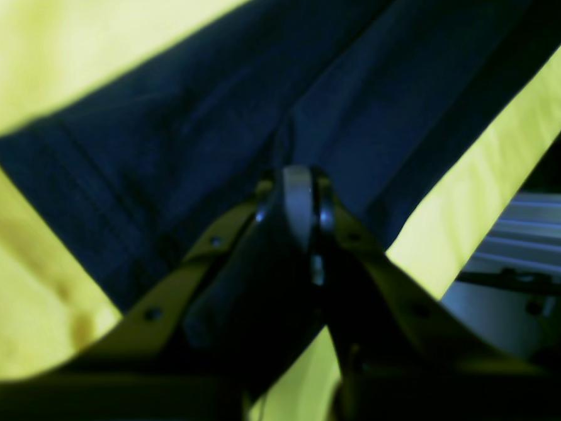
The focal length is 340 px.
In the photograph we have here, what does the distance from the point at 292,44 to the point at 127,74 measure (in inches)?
3.29

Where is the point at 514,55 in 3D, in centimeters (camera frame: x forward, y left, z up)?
(26.8, -18.7, 12.4)

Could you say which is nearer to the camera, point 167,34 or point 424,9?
point 167,34

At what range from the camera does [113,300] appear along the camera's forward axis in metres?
0.146

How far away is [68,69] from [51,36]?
1.2 centimetres

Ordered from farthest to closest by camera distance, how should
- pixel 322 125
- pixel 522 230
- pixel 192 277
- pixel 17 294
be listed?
pixel 522 230, pixel 322 125, pixel 17 294, pixel 192 277

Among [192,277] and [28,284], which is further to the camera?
[28,284]

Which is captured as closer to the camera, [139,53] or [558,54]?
[139,53]

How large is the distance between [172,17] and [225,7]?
0.085ft

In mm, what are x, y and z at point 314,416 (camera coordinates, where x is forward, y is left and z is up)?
(205, -21, -124)

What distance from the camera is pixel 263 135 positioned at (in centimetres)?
17.4

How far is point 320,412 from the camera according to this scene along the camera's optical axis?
0.207 m

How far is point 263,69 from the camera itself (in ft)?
0.562

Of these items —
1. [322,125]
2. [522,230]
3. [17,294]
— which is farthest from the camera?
[522,230]

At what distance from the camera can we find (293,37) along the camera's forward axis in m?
0.178

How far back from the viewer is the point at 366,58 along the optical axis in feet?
0.658

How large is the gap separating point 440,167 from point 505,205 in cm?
9.1

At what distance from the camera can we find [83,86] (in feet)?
0.444

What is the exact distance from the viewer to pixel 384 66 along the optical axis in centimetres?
20.8

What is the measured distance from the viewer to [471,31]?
242 mm

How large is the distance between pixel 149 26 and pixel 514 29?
0.277 m

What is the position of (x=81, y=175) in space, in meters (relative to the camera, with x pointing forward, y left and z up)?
(0.137, 0.079, 0.014)

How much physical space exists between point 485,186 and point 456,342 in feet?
0.805
